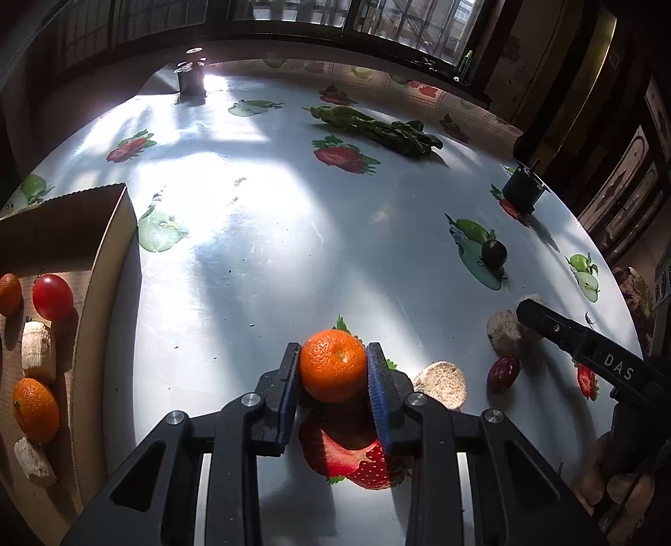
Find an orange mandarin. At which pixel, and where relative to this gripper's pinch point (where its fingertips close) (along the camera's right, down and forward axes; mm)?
[334,366], offset (0, -1, -28)

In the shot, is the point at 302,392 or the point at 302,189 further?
the point at 302,189

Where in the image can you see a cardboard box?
(105, 261)

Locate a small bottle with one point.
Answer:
(191,76)

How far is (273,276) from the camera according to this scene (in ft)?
0.500

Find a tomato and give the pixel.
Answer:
(53,296)

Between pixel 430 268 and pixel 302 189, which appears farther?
pixel 302 189

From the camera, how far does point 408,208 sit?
0.226 metres

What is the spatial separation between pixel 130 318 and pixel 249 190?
13.3 cm

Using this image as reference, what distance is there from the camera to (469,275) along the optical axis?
19.4cm

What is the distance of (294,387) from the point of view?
90 mm

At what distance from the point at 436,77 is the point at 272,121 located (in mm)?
1060

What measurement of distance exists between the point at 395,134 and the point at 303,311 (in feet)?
0.903

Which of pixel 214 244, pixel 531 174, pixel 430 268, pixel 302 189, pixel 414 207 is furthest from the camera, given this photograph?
pixel 531 174

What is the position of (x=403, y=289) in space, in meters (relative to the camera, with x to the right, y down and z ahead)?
(0.046, 0.005, 0.169)

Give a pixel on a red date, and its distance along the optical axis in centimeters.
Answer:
(503, 372), 12.8 centimeters

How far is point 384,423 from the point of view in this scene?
2.78 inches

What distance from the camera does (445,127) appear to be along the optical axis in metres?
0.449

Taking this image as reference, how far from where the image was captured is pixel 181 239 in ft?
0.500

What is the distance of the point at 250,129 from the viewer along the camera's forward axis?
263 mm

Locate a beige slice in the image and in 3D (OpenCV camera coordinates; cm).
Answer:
[440,384], at (5.3, 5.1, 11.5)

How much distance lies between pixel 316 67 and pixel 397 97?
182 mm

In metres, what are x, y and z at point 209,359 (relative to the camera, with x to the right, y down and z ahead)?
(-0.063, 0.039, 0.116)
